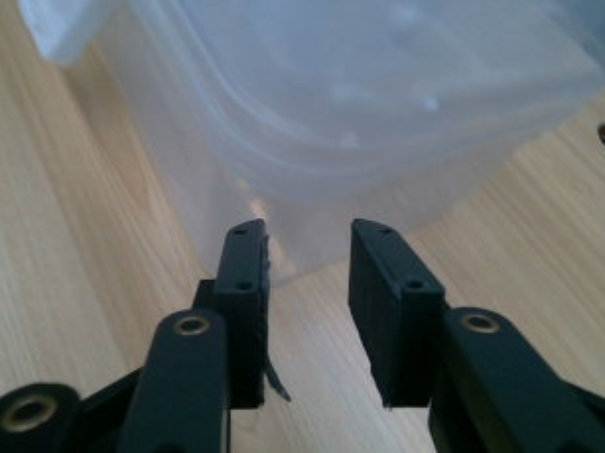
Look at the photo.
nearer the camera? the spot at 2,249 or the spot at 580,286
The spot at 2,249
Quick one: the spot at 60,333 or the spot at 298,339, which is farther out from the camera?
The spot at 298,339
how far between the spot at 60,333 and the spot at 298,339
10.7 cm
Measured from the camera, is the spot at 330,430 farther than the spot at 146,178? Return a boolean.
False
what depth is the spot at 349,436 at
19.4 cm
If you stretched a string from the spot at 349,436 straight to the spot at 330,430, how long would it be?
0.9 cm
